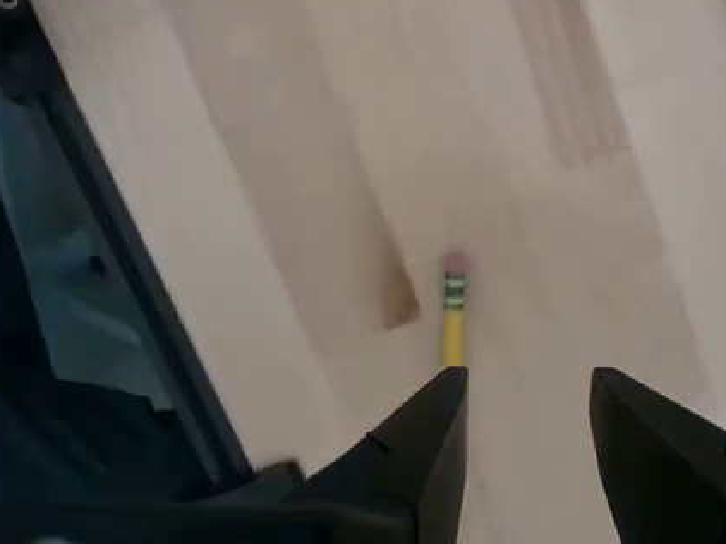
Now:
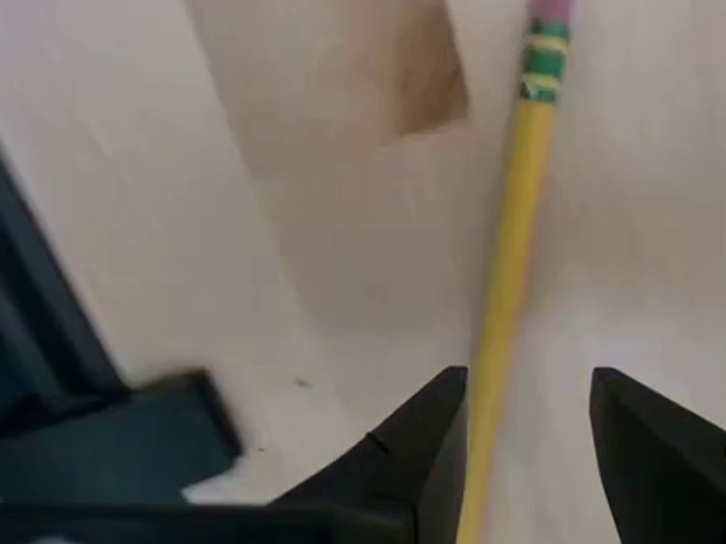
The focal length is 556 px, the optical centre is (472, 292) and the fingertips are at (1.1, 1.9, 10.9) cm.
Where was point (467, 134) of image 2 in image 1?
[421, 327]
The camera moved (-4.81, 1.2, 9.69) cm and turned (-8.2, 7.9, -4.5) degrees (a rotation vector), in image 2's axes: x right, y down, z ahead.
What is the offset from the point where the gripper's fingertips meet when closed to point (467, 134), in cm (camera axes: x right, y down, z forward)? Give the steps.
In image 1: (421, 327)
Lens distortion: small
Without the rotation = (421, 327) rotated by (8.2, -7.9, 4.5) degrees = (342, 240)
Parallax in x = 342 - 467 = -125 px
Pixels from centre = 342 - 472 = -130 px
Depth = (focal length * move right - pixels from centre * move ahead) / parallax = (556 * (-4.81) - (-130) * 9.69) / (-125) = (-2674.36 - (-1259.7)) / (-125) = -1414.66 / (-125) = 11.3 cm
Right of the camera = (x - centre x) * depth / focal length = (467 - 472) * 11.3 / 556 = -0.1 cm
Down from the camera = (y - centre y) * depth / focal length = (134 - 292) * 11.3 / 556 = -3.2 cm
Offset = (right, down, depth) - fingertips = (-0.1, -3.2, 11.3) - (1.1, 1.9, 10.9) = (-1.2, -5.1, 0.4) cm
Between the fingers? no
